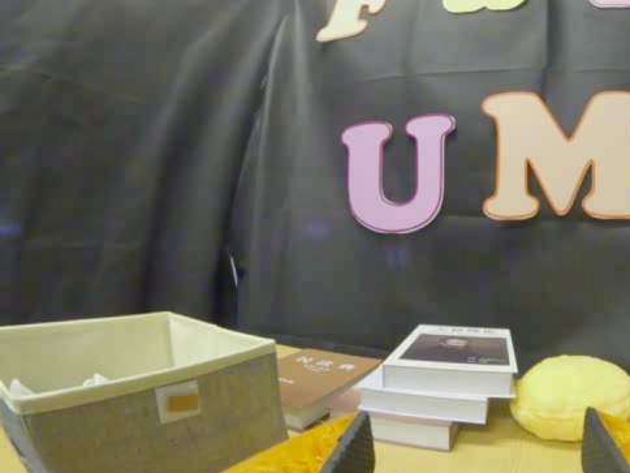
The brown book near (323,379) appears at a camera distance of 0.613 m.
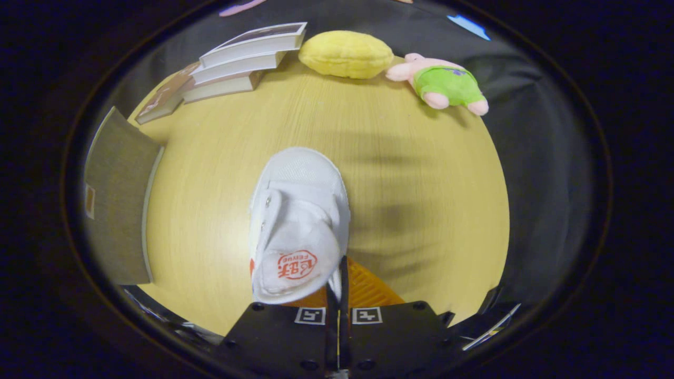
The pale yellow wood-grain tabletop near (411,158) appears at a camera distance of 0.227 m.
